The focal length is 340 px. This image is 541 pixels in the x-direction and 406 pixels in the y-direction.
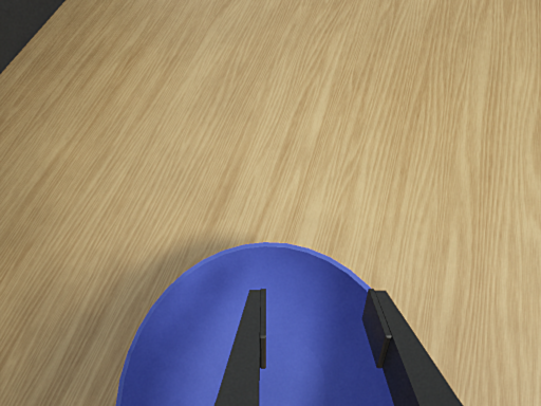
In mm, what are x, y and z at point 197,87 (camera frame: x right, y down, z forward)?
(-88, -138, 402)

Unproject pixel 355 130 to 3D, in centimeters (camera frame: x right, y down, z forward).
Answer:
(8.3, -7.1, 32.8)

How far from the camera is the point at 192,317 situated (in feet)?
0.786

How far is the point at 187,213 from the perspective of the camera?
12.63 inches

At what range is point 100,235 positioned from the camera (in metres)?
0.328

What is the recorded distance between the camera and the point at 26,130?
0.424m

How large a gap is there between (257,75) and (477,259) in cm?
29.1

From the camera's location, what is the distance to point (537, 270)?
0.791ft

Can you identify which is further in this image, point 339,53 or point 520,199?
point 339,53

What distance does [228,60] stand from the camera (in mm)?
413

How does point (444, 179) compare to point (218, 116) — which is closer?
point (444, 179)

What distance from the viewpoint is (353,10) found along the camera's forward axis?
0.413 metres

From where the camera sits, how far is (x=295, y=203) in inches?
11.95

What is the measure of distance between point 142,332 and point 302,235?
143mm

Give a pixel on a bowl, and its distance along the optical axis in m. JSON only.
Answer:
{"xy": [298, 333], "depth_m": 0.247}

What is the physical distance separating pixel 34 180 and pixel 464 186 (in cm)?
44.1

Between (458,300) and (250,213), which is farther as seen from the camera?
(250,213)

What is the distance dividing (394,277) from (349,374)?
0.259 feet
